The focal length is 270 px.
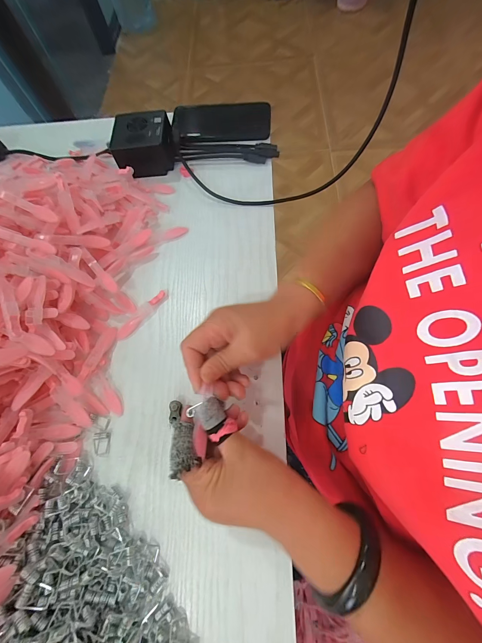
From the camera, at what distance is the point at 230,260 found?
349mm

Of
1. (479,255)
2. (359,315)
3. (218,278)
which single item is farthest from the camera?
(218,278)

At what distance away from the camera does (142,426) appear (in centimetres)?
28.9

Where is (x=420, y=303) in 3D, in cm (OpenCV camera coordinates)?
(13.5, -1.4, 20.4)

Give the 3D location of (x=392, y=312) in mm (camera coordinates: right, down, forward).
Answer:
(121, -7, 217)

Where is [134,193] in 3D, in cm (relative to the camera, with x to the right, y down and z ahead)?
(-15.0, -18.1, 38.1)

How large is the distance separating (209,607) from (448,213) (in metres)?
0.366

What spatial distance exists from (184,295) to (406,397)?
253 millimetres

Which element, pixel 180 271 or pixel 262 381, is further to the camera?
pixel 180 271

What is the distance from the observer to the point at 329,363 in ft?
1.066

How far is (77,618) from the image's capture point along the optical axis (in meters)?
0.216

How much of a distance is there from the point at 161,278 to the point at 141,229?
0.241ft

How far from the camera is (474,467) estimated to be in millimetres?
164

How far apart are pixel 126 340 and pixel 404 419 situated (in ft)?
0.948

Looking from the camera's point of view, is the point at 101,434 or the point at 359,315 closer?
the point at 359,315

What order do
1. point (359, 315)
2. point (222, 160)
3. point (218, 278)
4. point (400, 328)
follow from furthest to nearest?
point (222, 160) > point (218, 278) > point (359, 315) > point (400, 328)

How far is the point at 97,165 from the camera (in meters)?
0.419

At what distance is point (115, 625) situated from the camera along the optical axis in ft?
0.737

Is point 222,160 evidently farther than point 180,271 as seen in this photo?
Yes

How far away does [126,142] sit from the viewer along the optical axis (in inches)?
14.63

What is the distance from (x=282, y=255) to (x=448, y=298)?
110.9 cm

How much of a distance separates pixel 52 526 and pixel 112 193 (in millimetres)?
387

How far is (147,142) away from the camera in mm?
368
